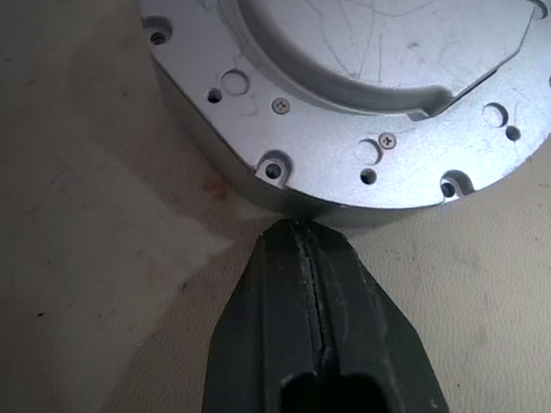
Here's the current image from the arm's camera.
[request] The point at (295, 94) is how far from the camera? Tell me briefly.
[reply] 82 mm, roughly.
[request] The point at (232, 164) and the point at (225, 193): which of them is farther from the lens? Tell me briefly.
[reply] The point at (225, 193) is the farther one.
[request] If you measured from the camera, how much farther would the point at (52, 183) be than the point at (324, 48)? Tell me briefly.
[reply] The point at (52, 183) is farther by 26 mm.
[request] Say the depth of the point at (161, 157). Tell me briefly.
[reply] About 110 mm.
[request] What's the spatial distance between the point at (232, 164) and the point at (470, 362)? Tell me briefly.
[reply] roughly 67 mm
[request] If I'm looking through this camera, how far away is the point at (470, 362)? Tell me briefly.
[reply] It's 99 mm away.
